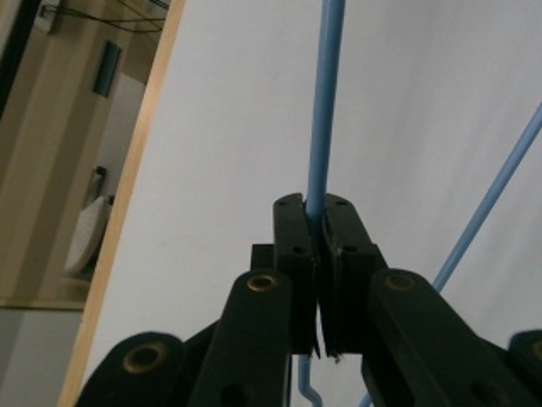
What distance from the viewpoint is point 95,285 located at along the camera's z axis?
483 mm

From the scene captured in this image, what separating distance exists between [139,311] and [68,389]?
20.3 centimetres

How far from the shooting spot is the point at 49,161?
126.2 cm

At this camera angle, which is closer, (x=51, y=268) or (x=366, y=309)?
(x=366, y=309)

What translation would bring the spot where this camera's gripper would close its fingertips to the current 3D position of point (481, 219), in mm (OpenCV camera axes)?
(88, 0, 57)

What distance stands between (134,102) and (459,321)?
212.4 cm

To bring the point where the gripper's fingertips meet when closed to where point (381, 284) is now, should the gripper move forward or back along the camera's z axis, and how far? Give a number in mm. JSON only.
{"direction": "back", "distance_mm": 42}

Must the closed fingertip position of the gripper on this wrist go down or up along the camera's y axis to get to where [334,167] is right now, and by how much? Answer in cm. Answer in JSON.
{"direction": "up", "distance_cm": 3.1}

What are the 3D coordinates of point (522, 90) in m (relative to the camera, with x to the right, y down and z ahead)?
(0.119, -0.053, 0.172)

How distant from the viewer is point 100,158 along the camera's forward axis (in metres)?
2.118

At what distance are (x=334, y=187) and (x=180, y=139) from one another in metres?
0.209

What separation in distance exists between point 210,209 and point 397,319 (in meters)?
0.269

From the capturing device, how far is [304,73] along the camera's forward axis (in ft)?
0.912

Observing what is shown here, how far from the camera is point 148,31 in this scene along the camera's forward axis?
1483 mm

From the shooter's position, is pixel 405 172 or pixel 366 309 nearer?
pixel 366 309

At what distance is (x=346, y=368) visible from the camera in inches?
7.93

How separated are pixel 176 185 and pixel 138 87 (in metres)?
1.846

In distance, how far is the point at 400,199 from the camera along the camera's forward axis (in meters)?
0.202

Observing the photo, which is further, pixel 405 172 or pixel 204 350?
pixel 405 172

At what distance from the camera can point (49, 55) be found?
1.266 m

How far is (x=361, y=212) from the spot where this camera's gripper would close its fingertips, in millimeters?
112

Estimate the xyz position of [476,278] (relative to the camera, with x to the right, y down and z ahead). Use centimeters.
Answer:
(9.5, 3.5, 16.8)

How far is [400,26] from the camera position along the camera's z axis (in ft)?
0.745

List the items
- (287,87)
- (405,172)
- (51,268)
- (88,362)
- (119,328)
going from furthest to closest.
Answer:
(51,268) > (88,362) > (119,328) > (287,87) > (405,172)

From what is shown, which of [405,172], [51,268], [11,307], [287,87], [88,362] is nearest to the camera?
[405,172]

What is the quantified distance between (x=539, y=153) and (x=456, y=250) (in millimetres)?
56

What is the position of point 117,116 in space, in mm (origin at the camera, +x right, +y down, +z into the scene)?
(-871, -497, 2089)
